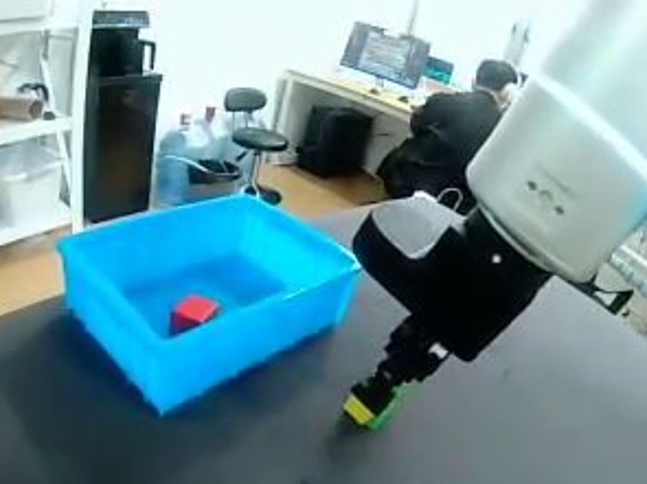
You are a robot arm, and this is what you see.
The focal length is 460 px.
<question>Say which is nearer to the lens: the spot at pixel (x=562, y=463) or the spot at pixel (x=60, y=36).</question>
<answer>the spot at pixel (x=562, y=463)</answer>
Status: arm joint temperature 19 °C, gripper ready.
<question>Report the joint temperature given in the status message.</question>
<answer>The arm joint temperature is 19 °C.</answer>
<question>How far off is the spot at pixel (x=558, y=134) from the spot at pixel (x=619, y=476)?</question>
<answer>about 37.0 cm</answer>
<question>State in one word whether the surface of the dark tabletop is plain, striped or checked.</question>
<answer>Plain</answer>
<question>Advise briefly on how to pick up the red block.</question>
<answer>Reach in from above and grip opposite sides.</answer>
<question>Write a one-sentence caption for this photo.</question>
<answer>A robot arm holds a small block over a dark table beside a blue bin with a red block inside.</answer>
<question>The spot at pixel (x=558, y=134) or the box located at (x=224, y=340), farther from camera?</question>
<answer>the box located at (x=224, y=340)</answer>
